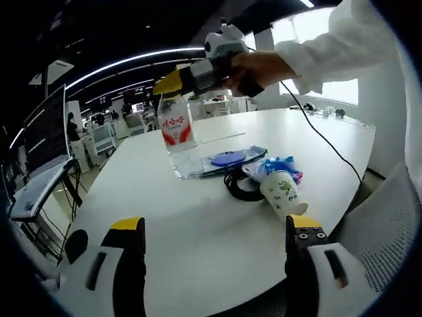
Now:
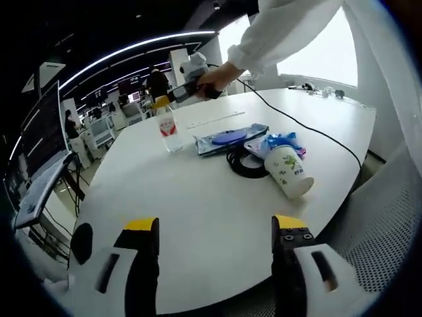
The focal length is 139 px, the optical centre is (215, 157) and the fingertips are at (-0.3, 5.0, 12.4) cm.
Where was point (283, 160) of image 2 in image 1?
[278, 185]
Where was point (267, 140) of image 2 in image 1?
[264, 165]
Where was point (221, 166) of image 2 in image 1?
[218, 188]
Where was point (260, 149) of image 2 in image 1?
[257, 173]
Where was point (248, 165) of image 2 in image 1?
[244, 188]
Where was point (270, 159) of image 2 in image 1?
[266, 184]
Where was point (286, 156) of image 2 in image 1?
[281, 182]
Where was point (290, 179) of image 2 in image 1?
[284, 204]
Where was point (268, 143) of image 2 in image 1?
[266, 168]
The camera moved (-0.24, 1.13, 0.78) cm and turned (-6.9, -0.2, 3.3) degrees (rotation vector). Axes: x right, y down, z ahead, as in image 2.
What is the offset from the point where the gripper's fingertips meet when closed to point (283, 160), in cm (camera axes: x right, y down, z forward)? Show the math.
Same point in image 1: (278, 185)
Lens distortion: small
With the camera's turn undone = (278, 185) rotated by (6.9, 0.2, -3.3) degrees = (279, 164)
Parallax in x = 279 - 283 = -4 px, too small to triangulate
Estimated depth ≈ 21.4 cm
Right of the camera ≈ 11.4 cm
Down from the camera ≈ 0.5 cm
Offset = (right, down, depth) - fingertips = (11.4, 0.5, 21.4) - (-0.3, 5.0, 12.4) = (11.7, -4.5, 9.0) cm
If I closed now, would that point be between the fingertips? no
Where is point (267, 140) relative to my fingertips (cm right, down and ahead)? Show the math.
Same point in image 1: (264, 165)
Lens distortion: small
With the camera's turn undone = (264, 165) rotated by (6.9, 0.2, -3.3) degrees = (265, 145)
Parallax in y = 145 - 140 = 5 px, too small to triangulate
Estimated depth ≈ 27.8 cm
Right of the camera ≈ 11.0 cm
Down from the camera ≈ -3.4 cm
Offset = (right, down, depth) - fingertips = (11.0, -3.4, 27.8) - (-0.3, 5.0, 12.4) = (11.3, -8.4, 15.4) cm
If I closed now, would that point be between the fingertips? no
